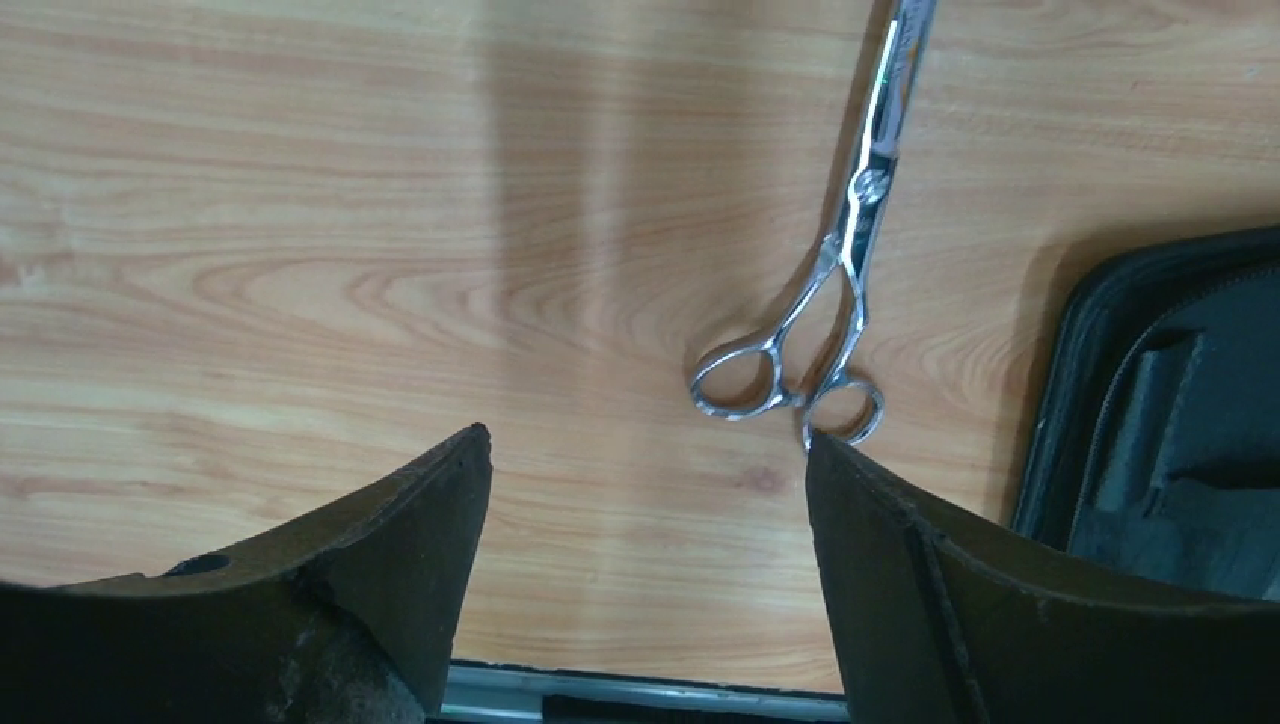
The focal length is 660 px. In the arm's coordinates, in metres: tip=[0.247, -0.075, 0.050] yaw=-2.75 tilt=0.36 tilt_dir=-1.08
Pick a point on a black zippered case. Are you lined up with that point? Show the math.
Black zippered case: at (1149, 498)
Spot straight below the gripper: (652, 357)
Gap right in the picture ~ 0.150 m
Gap up in the picture ~ -0.038 m
Picture right, in the arm's axes = (cos(yaw), sin(yaw)) = (cos(-2.75), sin(-2.75)) = (-0.924, -0.382)
Picture up, in the arm's axes = (-sin(yaw), cos(yaw)) = (0.382, -0.924)
Move = gap right * picture right + gap up * picture up = 0.150 * (-0.924, -0.382) + (-0.038) * (0.382, -0.924) = (-0.153, -0.022) m
Target = tip + move = (0.247, -0.075) + (-0.153, -0.022) = (0.094, -0.097) m
Distance to move = sqrt((-0.153)**2 + (-0.022)**2) = 0.155 m
Lined up (within 0.02 m)? 0.155 >= 0.02, so no
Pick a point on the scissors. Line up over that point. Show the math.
Scissors: at (850, 234)
Spot straight below the gripper: (652, 357)
Gap right in the picture ~ 0.048 m
Gap up in the picture ~ 0.038 m
Picture right, in the arm's axes = (cos(yaw), sin(yaw)) = (cos(-2.75), sin(-2.75)) = (-0.924, -0.382)
Picture up, in the arm's axes = (-sin(yaw), cos(yaw)) = (0.382, -0.924)
Move = gap right * picture right + gap up * picture up = 0.048 * (-0.924, -0.382) + 0.038 * (0.382, -0.924) = (-0.030, -0.053) m
Target = tip + move = (0.247, -0.075) + (-0.030, -0.053) = (0.217, -0.128) m
Distance to move = sqrt((-0.030)**2 + (-0.053)**2) = 0.061 m
Lined up already (within 0.02 m)? 0.061 >= 0.02, so no
